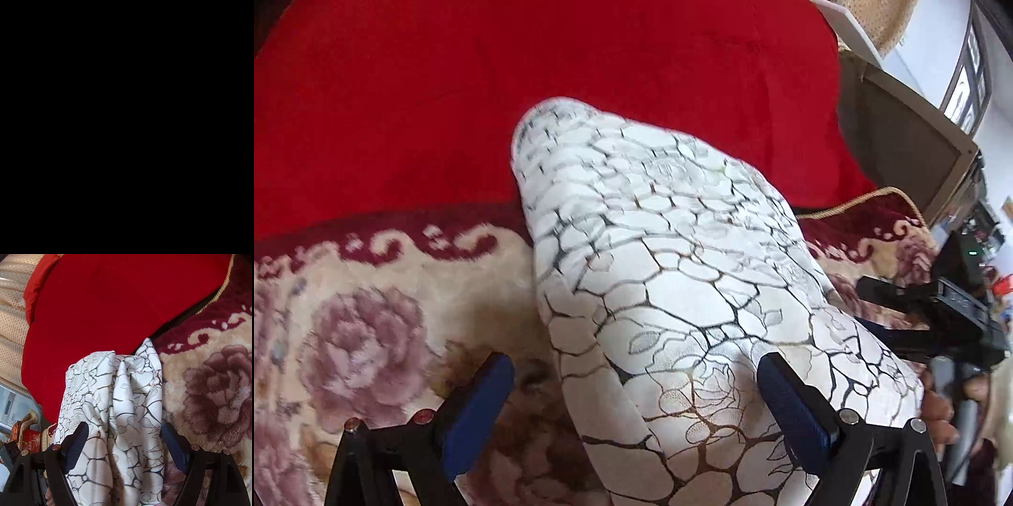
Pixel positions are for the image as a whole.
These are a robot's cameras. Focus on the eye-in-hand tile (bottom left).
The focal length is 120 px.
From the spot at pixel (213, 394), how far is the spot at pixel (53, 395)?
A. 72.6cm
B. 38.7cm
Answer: A
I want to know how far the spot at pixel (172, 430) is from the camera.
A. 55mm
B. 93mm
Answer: B
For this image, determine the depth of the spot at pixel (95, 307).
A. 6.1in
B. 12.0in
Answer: B
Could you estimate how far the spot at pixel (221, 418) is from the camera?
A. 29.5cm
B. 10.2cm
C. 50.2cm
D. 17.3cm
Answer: B
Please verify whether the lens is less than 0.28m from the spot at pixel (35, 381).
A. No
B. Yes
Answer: A
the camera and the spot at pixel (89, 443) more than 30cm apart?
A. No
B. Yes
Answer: A
